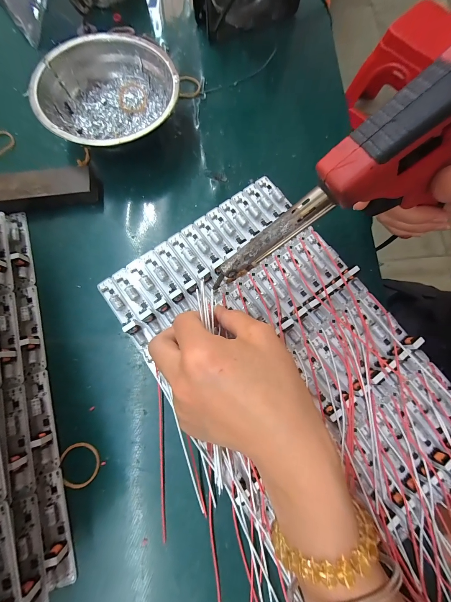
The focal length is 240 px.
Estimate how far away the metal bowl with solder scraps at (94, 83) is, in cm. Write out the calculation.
Edge pixels: (27, 91), (179, 91)
Physical size ~ 14.8 cm
Apparent size = 179 - 27 = 152 px
Depth = focal length * physical size / apparent size = 240 * 14.8 / 152 = 23.4 cm
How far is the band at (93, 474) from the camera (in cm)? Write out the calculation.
Edge pixels: (80, 442), (80, 489)
Physical size ~ 3.7 cm
Apparent size = 489 - 442 = 47 px
Depth = focal length * physical size / apparent size = 240 * 3.7 / 47 = 18.9 cm
